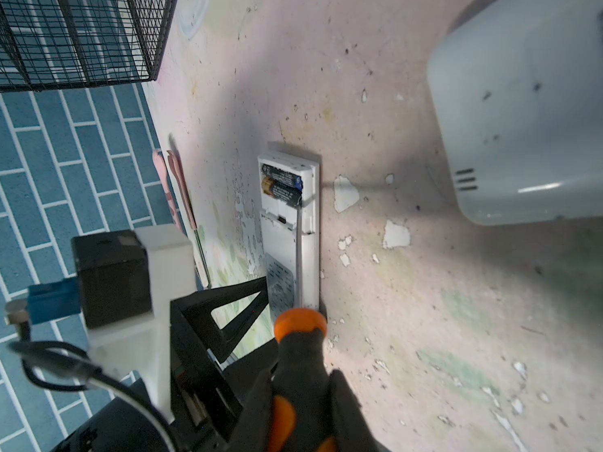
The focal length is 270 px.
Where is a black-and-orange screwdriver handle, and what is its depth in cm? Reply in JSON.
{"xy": [303, 430], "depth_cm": 6.7}
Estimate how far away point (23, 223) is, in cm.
47.5
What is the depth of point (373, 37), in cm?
11.0
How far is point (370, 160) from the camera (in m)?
0.128
